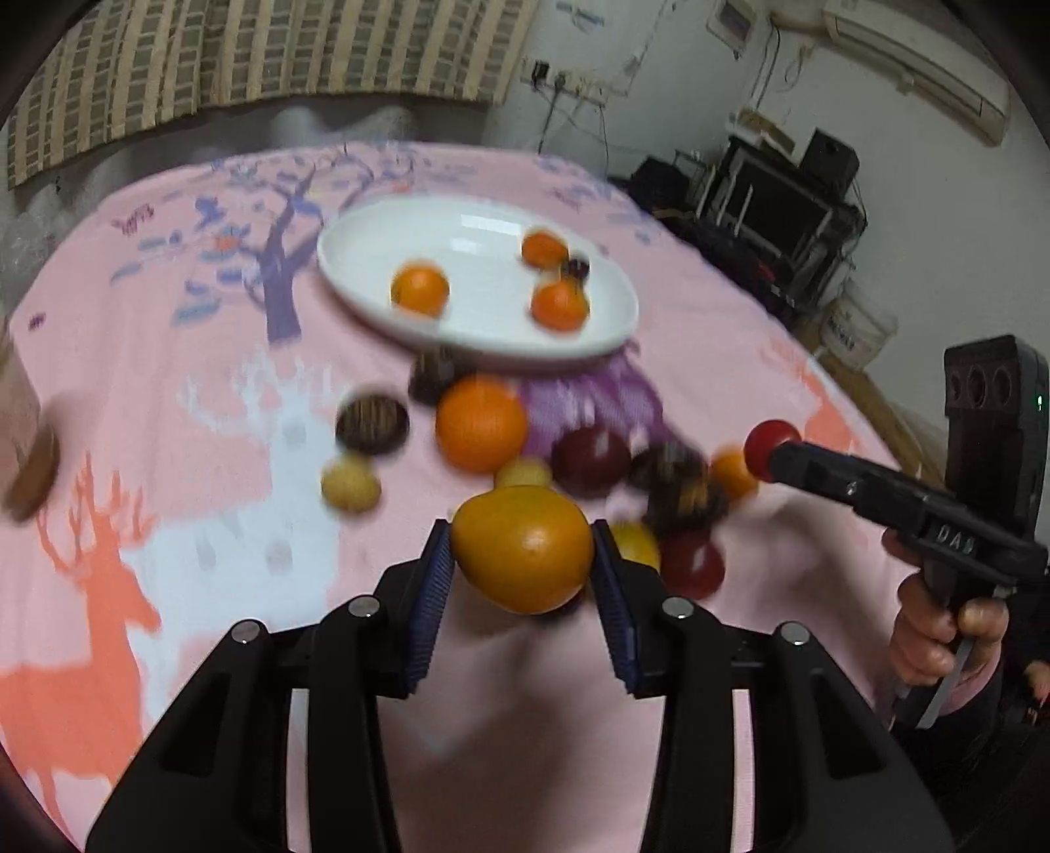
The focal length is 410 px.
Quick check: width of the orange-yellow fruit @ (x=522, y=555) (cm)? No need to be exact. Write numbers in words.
Four centimetres
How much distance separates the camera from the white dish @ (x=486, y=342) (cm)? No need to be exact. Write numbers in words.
Twenty-one centimetres
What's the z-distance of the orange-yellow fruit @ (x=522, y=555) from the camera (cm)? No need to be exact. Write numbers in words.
Ten centimetres
